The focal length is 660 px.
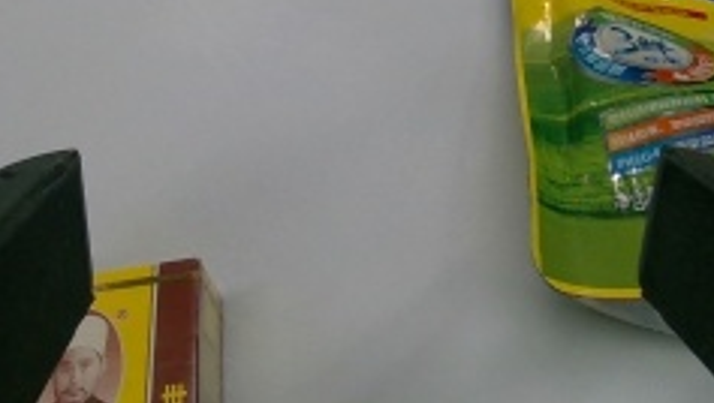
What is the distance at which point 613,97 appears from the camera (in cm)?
17.7

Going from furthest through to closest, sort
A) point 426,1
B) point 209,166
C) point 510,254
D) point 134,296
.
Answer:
point 426,1 → point 209,166 → point 510,254 → point 134,296

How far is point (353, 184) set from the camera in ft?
0.661

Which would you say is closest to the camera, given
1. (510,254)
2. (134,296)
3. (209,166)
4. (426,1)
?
(134,296)

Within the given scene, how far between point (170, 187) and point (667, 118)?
0.143 meters

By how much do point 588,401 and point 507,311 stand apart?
0.027 metres

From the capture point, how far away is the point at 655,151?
0.165 metres

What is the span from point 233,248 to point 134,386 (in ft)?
0.181

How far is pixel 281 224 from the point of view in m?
0.196

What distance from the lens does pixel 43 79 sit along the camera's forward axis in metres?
0.241

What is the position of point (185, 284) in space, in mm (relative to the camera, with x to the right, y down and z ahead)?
(-42, 20, 160)

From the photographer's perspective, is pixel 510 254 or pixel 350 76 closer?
pixel 510 254

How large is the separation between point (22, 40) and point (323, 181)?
15.2cm

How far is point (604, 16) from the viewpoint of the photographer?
0.200m

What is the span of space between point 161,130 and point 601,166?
139 mm

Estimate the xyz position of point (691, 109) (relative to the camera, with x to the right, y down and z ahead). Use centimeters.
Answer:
(8.3, -2.3, 16.9)

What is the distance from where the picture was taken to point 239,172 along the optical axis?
0.208m

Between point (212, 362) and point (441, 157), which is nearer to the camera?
point (212, 362)

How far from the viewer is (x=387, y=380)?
16.8 cm

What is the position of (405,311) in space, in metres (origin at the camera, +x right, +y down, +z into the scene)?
(0.012, 0.029, 0.177)

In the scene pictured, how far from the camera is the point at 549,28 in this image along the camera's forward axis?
0.675 ft

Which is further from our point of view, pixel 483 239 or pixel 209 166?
pixel 209 166

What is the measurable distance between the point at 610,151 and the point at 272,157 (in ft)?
0.325
